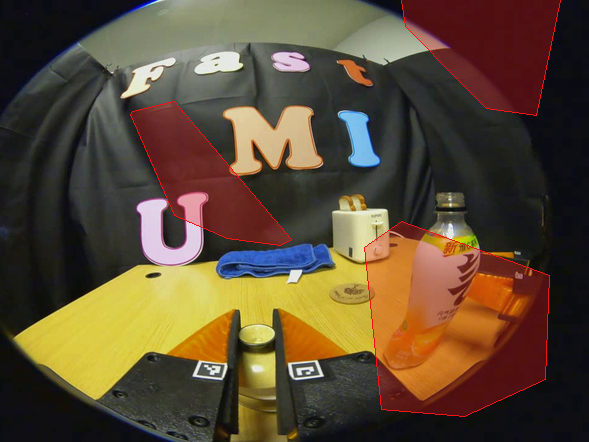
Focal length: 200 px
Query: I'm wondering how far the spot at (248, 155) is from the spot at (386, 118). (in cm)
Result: 69.6
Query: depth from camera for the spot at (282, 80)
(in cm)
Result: 68.0
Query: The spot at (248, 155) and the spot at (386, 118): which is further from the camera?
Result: spot at (386, 118)
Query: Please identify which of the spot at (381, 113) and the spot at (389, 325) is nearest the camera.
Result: spot at (389, 325)
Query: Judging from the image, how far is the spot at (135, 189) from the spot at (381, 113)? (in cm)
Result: 115.4
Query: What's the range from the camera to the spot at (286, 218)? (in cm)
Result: 71.2
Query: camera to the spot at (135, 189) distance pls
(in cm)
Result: 55.3
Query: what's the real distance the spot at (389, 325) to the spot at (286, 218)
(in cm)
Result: 54.8
